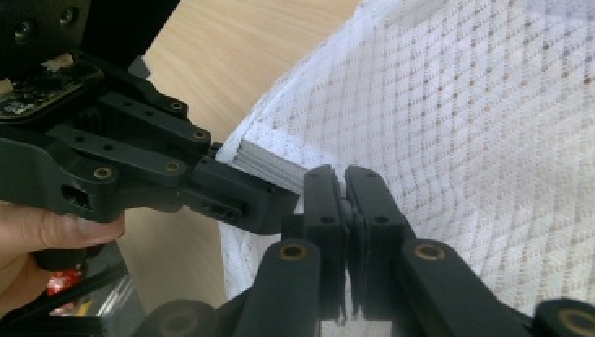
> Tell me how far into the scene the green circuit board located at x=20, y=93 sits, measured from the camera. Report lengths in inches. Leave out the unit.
4.0
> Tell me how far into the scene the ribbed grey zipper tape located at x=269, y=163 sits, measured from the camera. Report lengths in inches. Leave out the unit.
4.7
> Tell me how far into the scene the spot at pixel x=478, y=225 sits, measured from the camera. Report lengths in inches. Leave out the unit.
5.3
